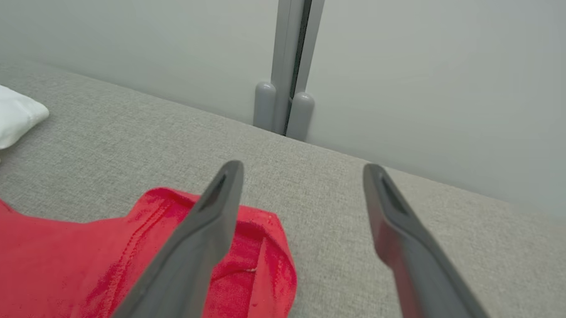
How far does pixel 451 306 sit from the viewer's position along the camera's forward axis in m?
0.059

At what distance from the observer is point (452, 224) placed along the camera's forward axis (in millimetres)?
249

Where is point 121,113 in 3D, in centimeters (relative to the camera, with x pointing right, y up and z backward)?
(-14.6, 4.2, -28.7)

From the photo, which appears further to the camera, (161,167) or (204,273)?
(161,167)

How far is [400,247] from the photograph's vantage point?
2.89 inches

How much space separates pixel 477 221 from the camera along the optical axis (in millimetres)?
259

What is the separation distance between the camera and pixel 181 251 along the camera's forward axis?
7.3 cm

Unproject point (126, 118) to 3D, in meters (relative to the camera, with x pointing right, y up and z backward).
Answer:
(-0.139, 0.037, -0.282)

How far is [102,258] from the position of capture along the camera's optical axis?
0.599 ft

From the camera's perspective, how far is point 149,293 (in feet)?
0.209

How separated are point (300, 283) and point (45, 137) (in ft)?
0.736

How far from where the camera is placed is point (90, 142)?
0.824ft

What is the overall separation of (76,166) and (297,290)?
0.591 feet

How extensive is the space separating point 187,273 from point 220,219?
0.059 feet

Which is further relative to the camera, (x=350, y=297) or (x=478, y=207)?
(x=478, y=207)

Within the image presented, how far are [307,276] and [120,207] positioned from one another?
132 mm

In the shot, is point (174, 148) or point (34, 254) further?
point (174, 148)

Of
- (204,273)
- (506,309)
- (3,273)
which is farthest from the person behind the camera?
(506,309)

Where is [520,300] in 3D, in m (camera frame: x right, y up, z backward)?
(0.170, -0.102, -0.204)

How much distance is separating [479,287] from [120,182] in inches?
10.52

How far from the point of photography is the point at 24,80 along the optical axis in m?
0.302

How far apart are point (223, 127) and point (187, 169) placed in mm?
65

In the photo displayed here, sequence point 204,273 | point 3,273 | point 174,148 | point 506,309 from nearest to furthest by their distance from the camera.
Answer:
1. point 204,273
2. point 3,273
3. point 506,309
4. point 174,148
